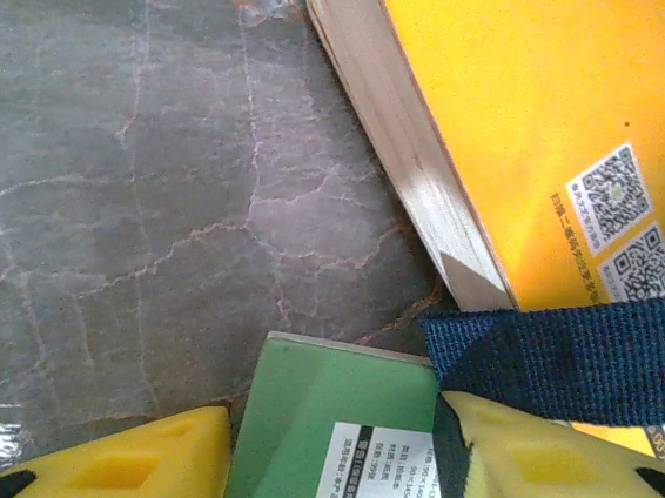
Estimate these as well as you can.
how far between pixel (x=646, y=329) and pixel (x=219, y=368)
[inches] Answer: 3.0
how far between pixel (x=121, y=119) and pixel (x=51, y=456)
[inches] Answer: 2.2
how far between pixel (x=241, y=221) and pixel (x=293, y=87)
[inches] Answer: 1.1
